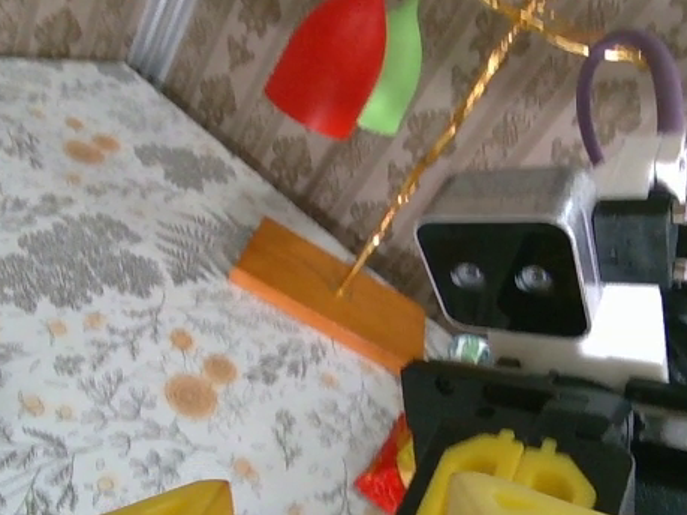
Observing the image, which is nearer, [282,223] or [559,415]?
[559,415]

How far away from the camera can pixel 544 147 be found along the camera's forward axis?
658mm

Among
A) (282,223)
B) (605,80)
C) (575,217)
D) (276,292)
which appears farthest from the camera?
(282,223)

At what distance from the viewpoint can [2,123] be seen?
55.2 cm

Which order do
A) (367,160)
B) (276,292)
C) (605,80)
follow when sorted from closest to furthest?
1. (276,292)
2. (605,80)
3. (367,160)

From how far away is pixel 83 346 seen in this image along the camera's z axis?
0.402m

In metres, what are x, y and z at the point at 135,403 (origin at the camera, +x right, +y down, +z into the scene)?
(-0.142, 0.099, 0.388)

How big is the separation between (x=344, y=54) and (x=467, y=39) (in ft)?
0.890

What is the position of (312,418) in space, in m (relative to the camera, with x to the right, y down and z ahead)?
(-0.026, 0.131, 0.467)

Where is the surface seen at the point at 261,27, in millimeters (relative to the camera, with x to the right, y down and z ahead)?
(-108, -300, 775)

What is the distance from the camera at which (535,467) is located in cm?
14.1

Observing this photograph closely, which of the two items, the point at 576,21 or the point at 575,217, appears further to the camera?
the point at 576,21

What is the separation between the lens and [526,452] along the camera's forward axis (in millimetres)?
147

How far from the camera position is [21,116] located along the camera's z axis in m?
0.580

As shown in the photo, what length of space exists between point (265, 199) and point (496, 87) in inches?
11.67

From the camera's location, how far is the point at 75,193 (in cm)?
53.1

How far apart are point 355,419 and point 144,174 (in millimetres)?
341

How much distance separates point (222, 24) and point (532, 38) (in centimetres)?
40.8

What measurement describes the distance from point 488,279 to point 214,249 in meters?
0.457

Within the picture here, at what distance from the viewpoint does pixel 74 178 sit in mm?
546

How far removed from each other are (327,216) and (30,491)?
0.546 m

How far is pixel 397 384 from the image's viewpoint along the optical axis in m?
0.565

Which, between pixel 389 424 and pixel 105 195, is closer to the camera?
pixel 389 424
